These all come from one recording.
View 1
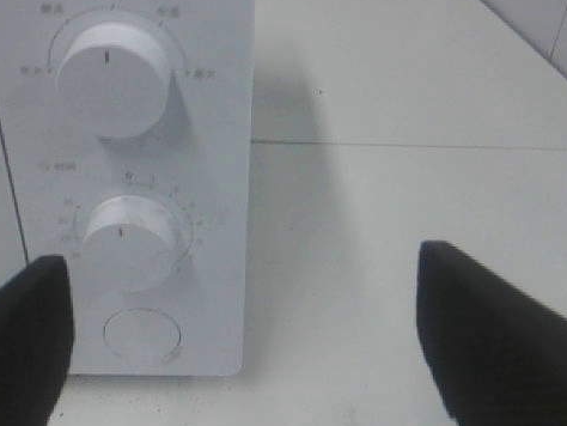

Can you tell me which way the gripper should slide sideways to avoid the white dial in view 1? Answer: right
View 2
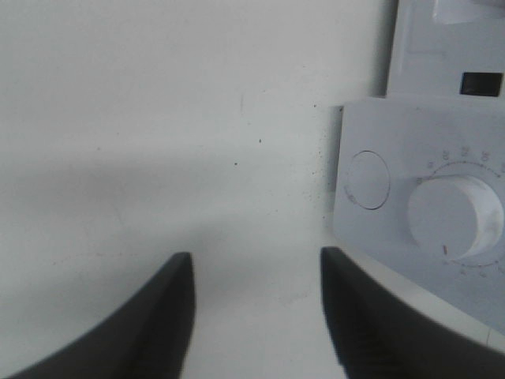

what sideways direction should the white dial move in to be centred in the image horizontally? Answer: left
